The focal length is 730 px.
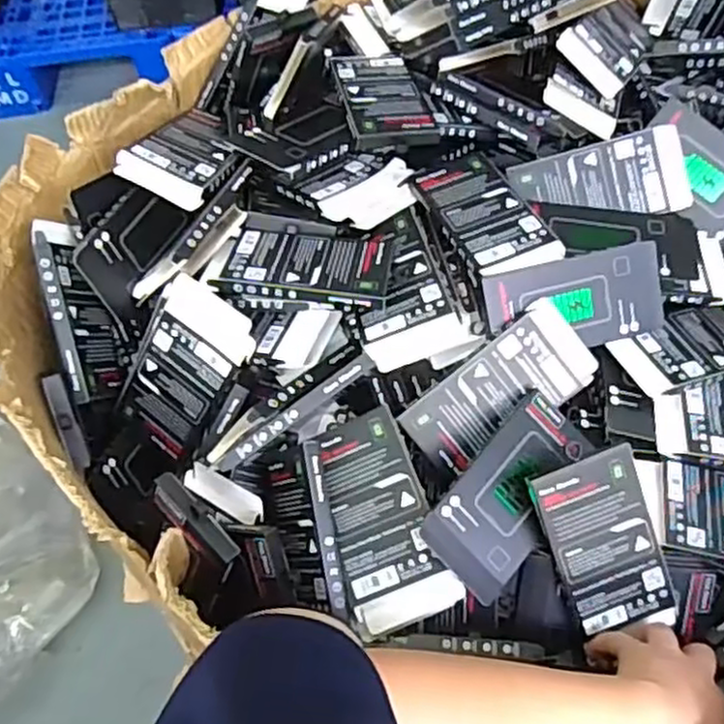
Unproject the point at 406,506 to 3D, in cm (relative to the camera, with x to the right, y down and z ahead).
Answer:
(3.3, 10.7, 54.2)

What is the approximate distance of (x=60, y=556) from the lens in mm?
998

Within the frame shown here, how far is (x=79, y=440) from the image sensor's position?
0.581 m

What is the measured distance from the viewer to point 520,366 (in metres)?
0.583

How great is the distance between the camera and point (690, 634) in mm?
558

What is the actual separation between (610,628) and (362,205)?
396 millimetres

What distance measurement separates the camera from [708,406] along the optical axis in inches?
23.62

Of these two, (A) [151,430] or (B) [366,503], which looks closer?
(B) [366,503]

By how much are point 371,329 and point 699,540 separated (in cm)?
31.2

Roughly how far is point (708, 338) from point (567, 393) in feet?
0.481

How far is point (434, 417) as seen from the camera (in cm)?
58.1

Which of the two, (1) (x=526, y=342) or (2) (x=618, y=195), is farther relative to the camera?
(2) (x=618, y=195)

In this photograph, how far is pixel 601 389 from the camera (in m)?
0.612

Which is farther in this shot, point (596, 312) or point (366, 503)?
point (596, 312)

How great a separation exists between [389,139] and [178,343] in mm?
259

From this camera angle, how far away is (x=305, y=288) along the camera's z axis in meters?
0.578

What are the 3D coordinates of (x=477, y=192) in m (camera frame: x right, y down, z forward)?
(0.103, -0.151, 0.650)

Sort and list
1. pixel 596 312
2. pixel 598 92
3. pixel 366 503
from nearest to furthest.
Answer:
pixel 366 503 → pixel 596 312 → pixel 598 92

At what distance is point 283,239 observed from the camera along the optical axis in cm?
61.6

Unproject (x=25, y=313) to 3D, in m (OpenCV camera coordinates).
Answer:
(-0.289, -0.042, 0.627)

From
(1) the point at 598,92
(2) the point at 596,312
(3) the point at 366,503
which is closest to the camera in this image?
(3) the point at 366,503

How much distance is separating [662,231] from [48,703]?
3.407 feet

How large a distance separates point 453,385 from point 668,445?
18.0cm
